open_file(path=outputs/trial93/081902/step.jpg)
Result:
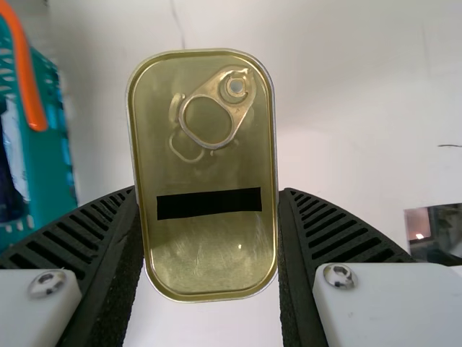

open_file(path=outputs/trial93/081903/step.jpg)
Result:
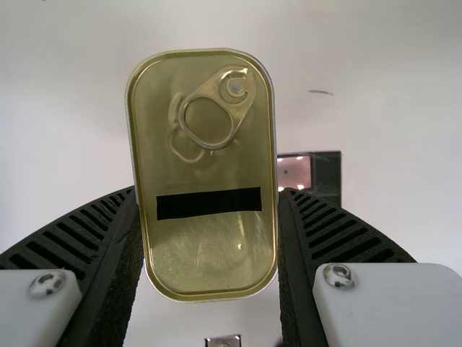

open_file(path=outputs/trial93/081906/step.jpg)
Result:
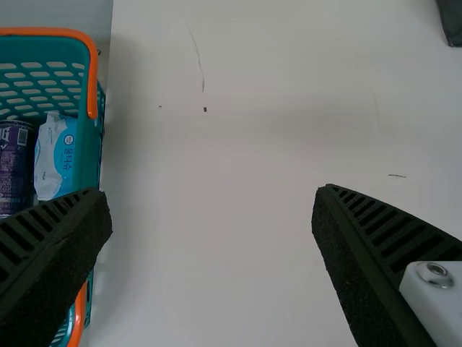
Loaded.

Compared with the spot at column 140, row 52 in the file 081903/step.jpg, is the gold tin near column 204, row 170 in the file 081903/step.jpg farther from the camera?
No
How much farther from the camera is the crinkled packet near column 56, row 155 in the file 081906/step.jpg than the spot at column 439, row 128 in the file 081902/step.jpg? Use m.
0.18
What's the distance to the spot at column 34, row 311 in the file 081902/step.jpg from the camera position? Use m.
0.06
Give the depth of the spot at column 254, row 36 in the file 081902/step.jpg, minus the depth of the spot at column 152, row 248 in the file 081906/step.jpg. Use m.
-0.04
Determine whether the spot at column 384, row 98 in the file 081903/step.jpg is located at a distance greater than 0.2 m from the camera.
Yes
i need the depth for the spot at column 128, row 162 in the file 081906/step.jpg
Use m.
0.34
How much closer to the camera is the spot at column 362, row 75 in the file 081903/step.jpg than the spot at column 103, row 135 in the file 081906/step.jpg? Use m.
0.08
